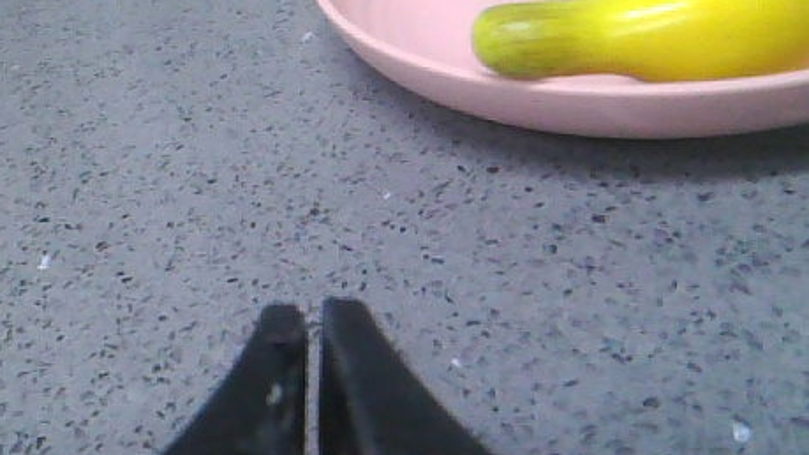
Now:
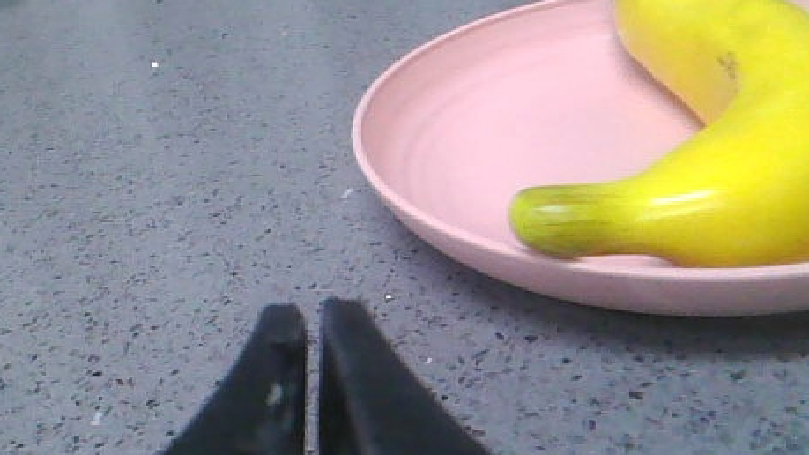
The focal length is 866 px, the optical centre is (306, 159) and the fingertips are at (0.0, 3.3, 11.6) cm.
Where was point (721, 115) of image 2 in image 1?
out of view
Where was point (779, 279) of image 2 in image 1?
[754, 92]
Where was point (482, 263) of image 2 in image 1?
[444, 95]
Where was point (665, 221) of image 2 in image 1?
[635, 35]
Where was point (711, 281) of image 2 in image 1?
[682, 97]
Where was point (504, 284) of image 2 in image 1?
[468, 117]
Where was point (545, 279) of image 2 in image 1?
[510, 107]
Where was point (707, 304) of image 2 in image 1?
[677, 123]
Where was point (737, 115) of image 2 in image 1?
out of view
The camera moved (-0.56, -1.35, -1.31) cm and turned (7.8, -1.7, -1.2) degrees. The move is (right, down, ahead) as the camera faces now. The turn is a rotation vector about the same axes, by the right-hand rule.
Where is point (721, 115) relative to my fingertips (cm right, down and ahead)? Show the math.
Match in image 1: out of view, so can't triangulate
Estimated depth ≈ 22.9 cm
Right of the camera = (x − centre x) × depth / focal length = (721 − 306) × 22.9 / 866 = 11.0 cm
Down from the camera = (y − centre y) × depth / focal length = (115 − 159) × 22.9 / 866 = -1.2 cm
From the fingertips = (right, down, depth) − fingertips = (11.0, -1.2, 22.9) − (0.0, 3.3, 11.6) = (11.0, -4.5, 11.3) cm
Between the fingers? no
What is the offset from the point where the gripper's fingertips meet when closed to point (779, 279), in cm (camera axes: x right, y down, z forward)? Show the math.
Match in image 1: (754, 92)
Lens distortion: small
Corrected for the turn = (754, 92) rotated by (-7.8, 1.7, 1.2) degrees = (787, 220)
Parallax in y = 220 − 279 = -59 px
Pixels from centre = 220 − 159 = 61 px
Depth = (focal length × move down − pixels from centre × move ahead) / parallax = (866 × (-1.35) − 61 × (-1.31)) / (-59) = (-1169.1 − (-79.91)) / (-59) = -1089.19 / (-59) = 18.5 cm
Right of the camera = (x − centre x) × depth / focal length = (779 − 306) × 18.5 / 866 = 10.1 cm
Down from the camera = (y − centre y) × depth / focal length = (279 − 159) × 18.5 / 866 = 2.6 cm
From the fingertips = (right, down, depth) − fingertips = (10.1, 2.6, 18.5) − (0.0, 3.3, 11.6) = (10.1, -0.7, 6.9) cm
Between the fingers? no
